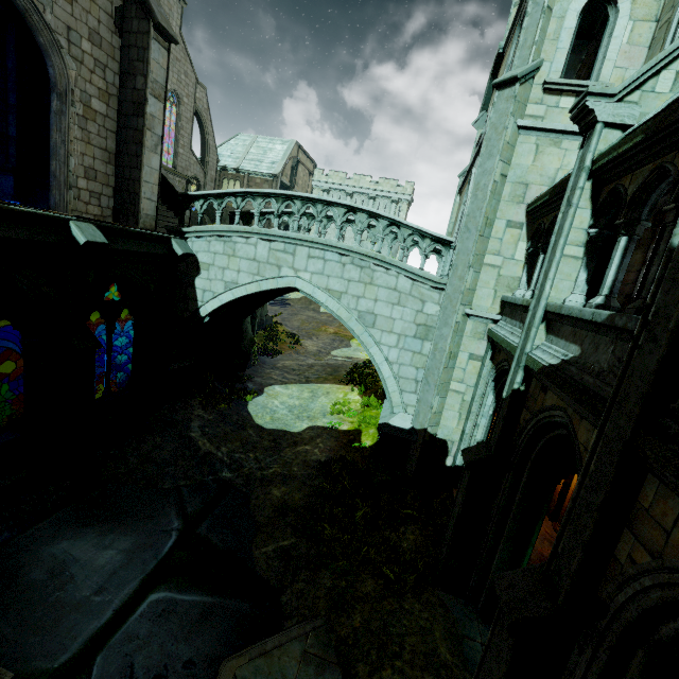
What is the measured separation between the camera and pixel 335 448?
1171cm

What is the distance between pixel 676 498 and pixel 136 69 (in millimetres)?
15404

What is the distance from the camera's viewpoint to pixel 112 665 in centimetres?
525

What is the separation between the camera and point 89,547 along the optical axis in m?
7.04

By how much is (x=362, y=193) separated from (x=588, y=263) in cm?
4484

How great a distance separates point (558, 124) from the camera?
8.16 m

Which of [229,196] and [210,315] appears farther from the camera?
[210,315]

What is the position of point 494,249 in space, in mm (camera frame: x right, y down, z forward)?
(4149, -2393, 9062)

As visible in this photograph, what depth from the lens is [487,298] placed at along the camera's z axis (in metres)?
9.30

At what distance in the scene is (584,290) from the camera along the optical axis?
5.71 m

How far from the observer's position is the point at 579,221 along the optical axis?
562 cm

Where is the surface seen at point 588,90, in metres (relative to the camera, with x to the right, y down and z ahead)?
(3.79, -3.79, 5.17)

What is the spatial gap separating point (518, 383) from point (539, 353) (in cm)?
69

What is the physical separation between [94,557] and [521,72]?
1402 cm

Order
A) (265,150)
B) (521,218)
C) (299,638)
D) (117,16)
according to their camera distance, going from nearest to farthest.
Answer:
(299,638)
(521,218)
(117,16)
(265,150)

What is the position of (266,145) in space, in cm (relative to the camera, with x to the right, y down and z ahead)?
(-1037, -2762, 4844)

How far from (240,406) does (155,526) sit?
19.5 feet

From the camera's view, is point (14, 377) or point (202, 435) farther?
point (14, 377)

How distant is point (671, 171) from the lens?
4.04m

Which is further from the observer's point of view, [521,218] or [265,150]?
[265,150]

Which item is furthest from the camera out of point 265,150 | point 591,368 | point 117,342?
point 265,150

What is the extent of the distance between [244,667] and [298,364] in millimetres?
15583

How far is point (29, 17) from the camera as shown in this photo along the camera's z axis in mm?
8445
